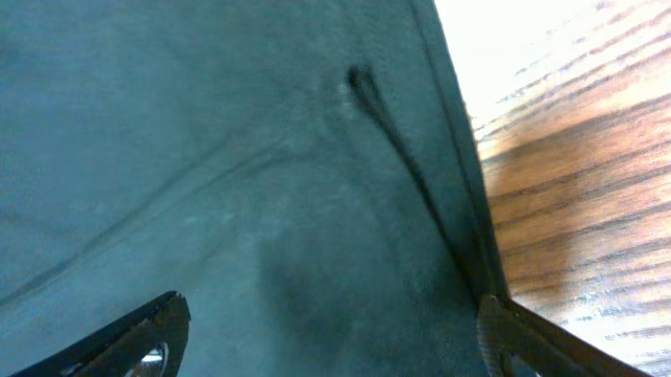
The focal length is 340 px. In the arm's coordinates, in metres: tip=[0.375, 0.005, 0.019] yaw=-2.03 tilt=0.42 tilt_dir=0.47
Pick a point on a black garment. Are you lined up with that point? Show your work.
Black garment: pixel (208, 174)
Spot straight below the gripper: (360, 270)
Error right in the picture ≈ -0.065 m
Error up in the picture ≈ 0.032 m
Picture right, in the arm's axes = (cos(yaw), sin(yaw)) = (cos(-2.03), sin(-2.03)) = (-0.443, -0.896)
Picture up, in the arm's axes = (-sin(yaw), cos(yaw)) = (0.896, -0.443)
Move = error right × picture right + error up × picture up = -0.065 × (-0.443, -0.896) + 0.032 × (0.896, -0.443) = (0.057, 0.044) m
New position = tip + move = (0.375, 0.005) + (0.057, 0.044) = (0.432, 0.049) m
Length of the move = √(0.057² + 0.044²) = 0.072 m
Lined up (within 0.02 m)? 0.072 ≥ 0.02, so no
